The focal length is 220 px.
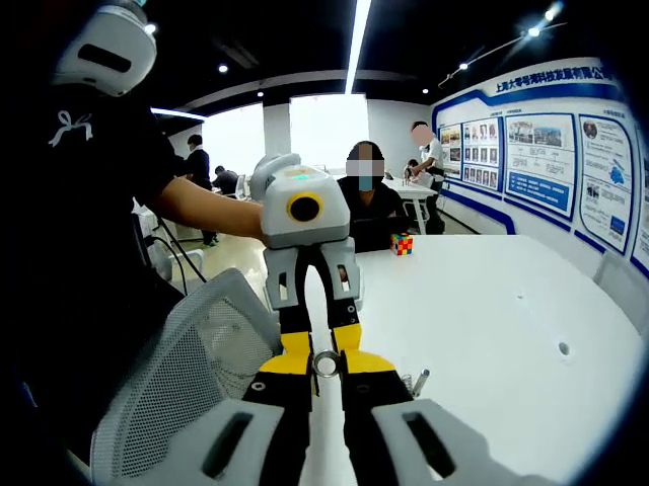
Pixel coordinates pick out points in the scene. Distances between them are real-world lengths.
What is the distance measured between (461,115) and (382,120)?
1.846m

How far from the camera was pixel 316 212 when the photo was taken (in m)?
0.167

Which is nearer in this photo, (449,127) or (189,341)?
(189,341)

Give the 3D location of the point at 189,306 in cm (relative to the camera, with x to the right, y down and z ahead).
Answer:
(-19.4, 7.8, 24.7)

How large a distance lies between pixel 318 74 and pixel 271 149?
6.782ft

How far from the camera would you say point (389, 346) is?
13.42 inches

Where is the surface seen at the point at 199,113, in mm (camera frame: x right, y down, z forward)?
(-3212, -3417, 3807)

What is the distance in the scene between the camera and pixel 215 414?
0.044 m

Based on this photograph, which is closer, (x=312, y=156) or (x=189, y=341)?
(x=189, y=341)

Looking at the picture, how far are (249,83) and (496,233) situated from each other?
5.039m

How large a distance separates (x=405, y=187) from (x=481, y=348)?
2.249 m

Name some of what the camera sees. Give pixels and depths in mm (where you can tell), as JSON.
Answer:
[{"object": "small ring", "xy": [325, 362]}, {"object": "colour cube", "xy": [403, 244], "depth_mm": 665}]

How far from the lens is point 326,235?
189 mm

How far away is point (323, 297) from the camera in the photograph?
49.3 centimetres

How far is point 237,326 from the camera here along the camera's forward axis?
1.034 ft

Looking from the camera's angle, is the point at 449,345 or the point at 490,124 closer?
the point at 449,345

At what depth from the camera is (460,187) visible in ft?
10.503

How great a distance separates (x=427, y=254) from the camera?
2.200ft
